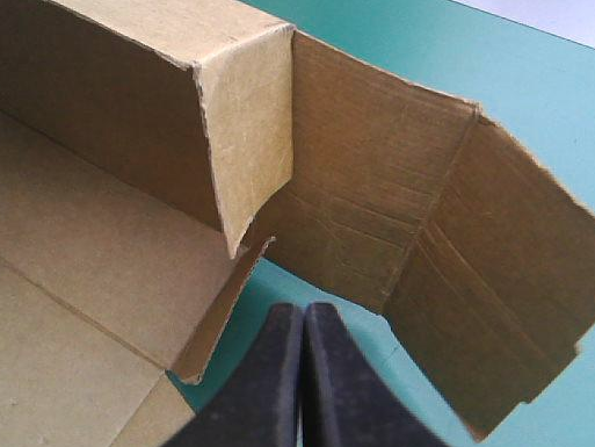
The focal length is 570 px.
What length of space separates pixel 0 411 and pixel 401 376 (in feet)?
0.851

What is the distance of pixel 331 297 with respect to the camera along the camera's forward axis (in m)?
0.432

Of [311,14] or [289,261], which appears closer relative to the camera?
[289,261]

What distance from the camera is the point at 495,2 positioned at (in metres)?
1.807

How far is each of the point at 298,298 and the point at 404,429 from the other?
0.353 metres

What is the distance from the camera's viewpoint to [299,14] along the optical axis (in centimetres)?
61.8

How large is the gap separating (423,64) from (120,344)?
395mm

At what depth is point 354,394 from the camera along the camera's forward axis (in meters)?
0.085

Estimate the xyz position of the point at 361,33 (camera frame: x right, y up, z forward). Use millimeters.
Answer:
(68, 203, 604)

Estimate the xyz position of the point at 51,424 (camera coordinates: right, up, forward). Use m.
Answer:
(-0.153, -0.124, 0.366)

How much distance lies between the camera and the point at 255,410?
0.080m

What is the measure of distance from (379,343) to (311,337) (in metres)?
0.322

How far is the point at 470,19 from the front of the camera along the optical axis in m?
0.624

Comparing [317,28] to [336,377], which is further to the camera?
[317,28]

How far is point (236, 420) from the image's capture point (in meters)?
0.078

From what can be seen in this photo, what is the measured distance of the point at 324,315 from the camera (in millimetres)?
113

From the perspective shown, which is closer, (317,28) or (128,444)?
(128,444)

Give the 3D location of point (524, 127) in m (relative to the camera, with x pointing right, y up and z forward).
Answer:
(0.213, 0.091, 0.538)

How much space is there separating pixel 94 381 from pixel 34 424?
41mm

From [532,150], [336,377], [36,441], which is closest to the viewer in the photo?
[336,377]

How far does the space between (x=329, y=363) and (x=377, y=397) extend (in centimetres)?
1.1

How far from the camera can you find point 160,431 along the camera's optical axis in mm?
370

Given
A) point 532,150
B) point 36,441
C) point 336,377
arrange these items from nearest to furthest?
point 336,377
point 36,441
point 532,150
